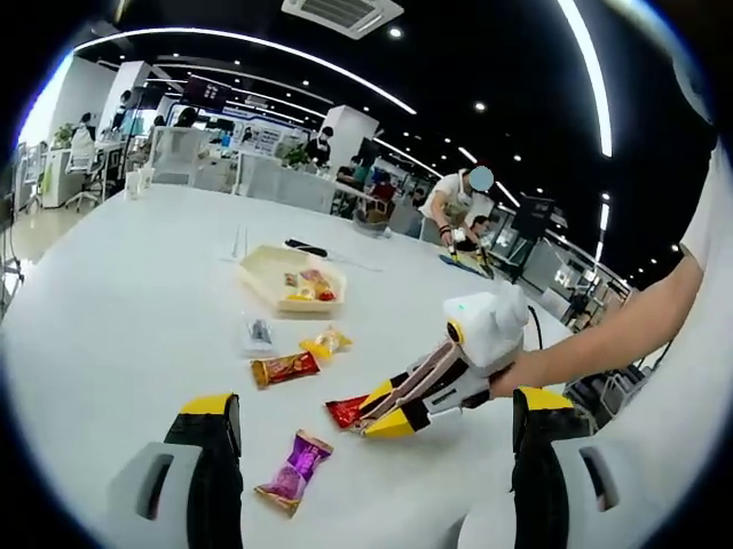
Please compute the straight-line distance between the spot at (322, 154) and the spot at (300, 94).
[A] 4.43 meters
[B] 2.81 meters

B

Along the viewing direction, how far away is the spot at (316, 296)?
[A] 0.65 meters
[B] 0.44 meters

B

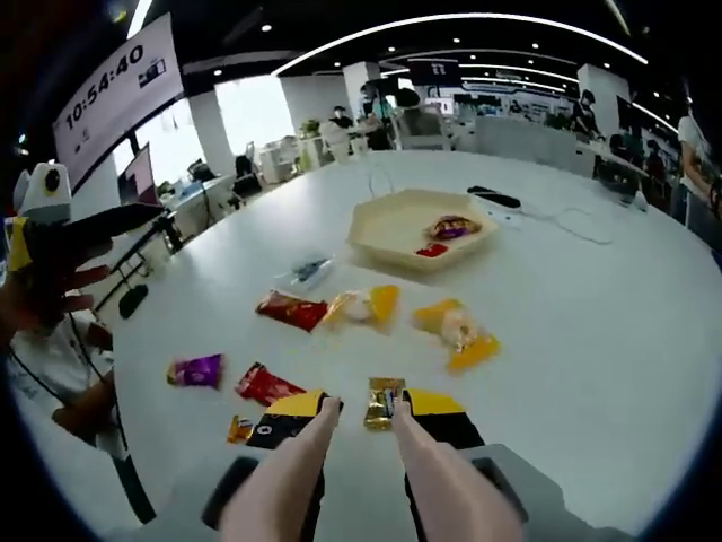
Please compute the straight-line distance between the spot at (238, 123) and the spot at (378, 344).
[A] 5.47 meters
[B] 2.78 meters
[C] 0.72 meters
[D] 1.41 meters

A

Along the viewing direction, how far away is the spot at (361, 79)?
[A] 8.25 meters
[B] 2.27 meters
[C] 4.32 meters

C

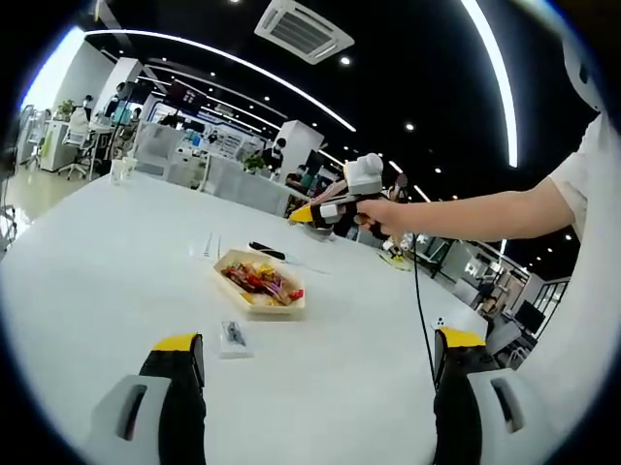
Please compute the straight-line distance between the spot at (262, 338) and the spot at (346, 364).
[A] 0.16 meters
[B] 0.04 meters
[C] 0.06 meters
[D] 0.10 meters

A

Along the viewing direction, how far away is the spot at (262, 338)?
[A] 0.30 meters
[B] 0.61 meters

A

